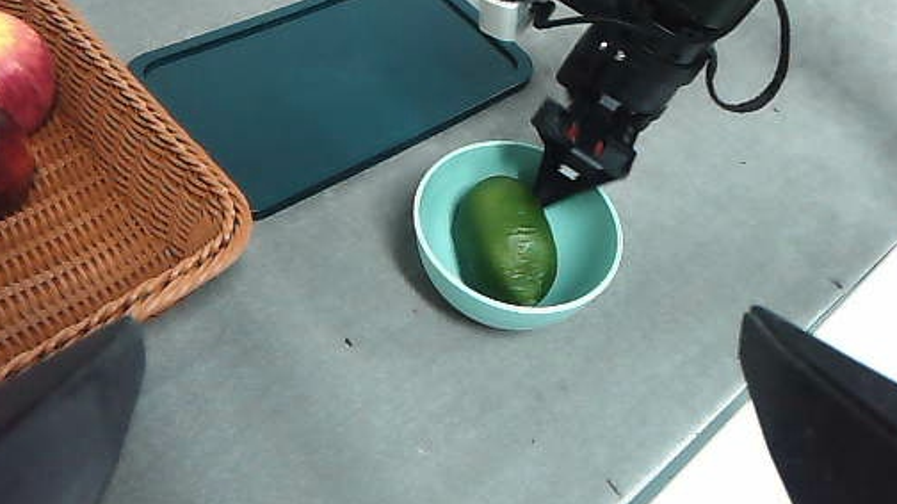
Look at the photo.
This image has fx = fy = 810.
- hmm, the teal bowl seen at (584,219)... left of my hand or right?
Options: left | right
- right
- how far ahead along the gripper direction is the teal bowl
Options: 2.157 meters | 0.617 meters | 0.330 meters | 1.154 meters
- 0.330 meters
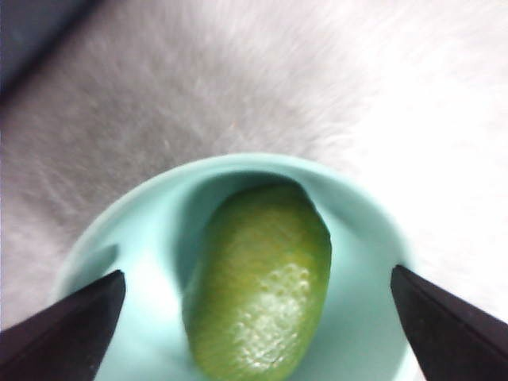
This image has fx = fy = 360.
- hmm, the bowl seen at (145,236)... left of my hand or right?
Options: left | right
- left
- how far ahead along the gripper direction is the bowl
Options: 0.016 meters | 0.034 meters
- 0.034 meters
